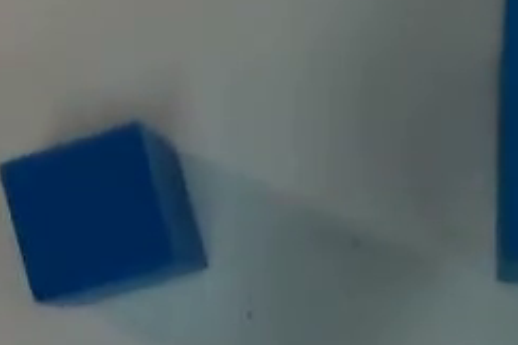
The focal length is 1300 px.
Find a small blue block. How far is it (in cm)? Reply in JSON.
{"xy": [101, 209], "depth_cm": 24.7}
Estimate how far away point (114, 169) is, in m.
0.247
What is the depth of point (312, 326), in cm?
27.1
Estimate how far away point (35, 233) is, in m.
0.248
